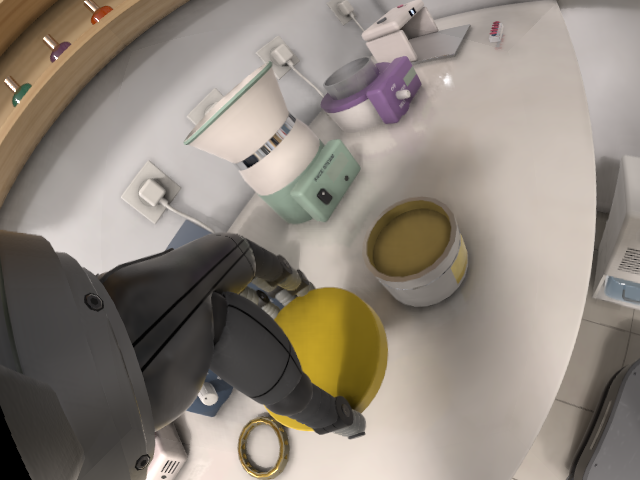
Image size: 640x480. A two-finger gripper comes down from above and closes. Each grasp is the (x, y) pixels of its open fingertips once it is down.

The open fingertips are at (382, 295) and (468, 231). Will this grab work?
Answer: Yes

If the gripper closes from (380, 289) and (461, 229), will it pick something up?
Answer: Yes

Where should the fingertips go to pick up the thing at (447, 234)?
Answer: [[379, 287], [464, 233]]

